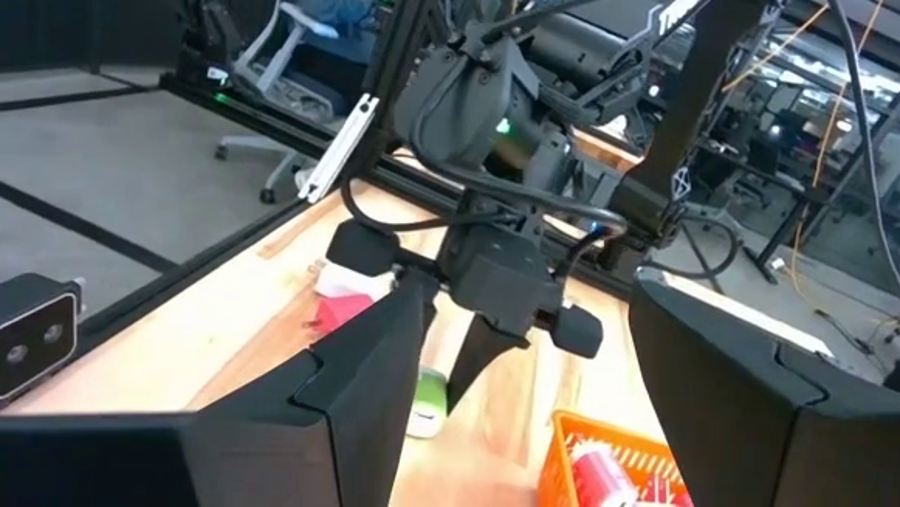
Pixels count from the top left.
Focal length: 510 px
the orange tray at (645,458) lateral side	right
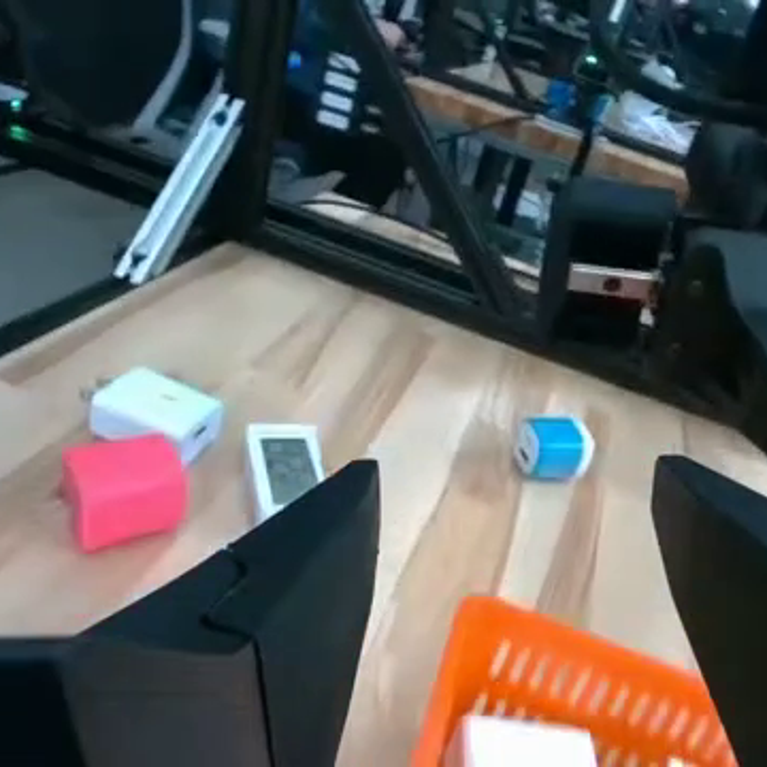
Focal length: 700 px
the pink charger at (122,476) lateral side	left
